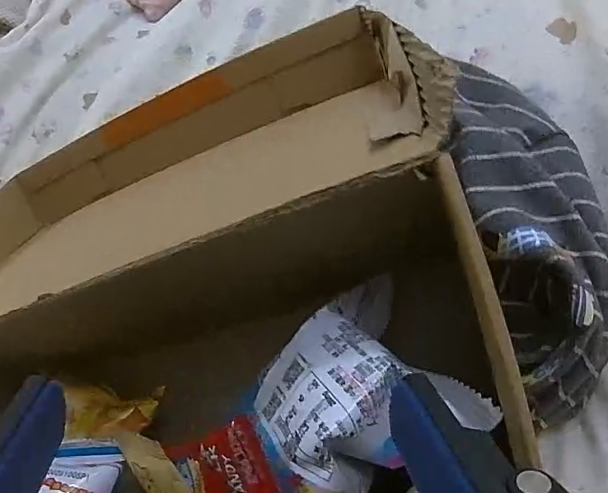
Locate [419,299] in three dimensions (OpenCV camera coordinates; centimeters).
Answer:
(5.5, 2.5, 23.7)

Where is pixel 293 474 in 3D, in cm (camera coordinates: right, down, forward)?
(-0.1, 7.1, 14.7)

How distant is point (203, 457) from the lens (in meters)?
0.177

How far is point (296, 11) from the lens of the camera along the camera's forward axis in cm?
43.7

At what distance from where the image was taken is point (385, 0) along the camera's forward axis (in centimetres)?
39.0

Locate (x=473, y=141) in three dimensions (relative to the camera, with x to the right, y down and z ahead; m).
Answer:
(0.083, -0.050, 0.232)

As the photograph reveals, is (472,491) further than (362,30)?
No

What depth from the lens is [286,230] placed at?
0.562 feet

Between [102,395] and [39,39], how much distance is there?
524 mm

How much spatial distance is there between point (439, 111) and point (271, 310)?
0.139 meters

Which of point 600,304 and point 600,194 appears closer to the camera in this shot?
point 600,304

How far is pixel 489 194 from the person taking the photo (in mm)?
217

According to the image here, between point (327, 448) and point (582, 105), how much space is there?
0.245 m

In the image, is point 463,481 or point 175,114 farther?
point 175,114

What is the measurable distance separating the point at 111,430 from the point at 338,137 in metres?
0.168

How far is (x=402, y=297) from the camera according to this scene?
0.240 metres

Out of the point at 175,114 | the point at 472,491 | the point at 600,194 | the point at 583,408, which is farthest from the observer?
the point at 175,114

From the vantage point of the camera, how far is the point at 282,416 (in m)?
0.166

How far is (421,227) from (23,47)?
0.573 metres

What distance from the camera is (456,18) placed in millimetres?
347

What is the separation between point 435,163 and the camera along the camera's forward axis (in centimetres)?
15.0

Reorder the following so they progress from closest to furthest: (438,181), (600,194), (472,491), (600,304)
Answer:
1. (472,491)
2. (438,181)
3. (600,304)
4. (600,194)

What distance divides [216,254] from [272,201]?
2.9cm
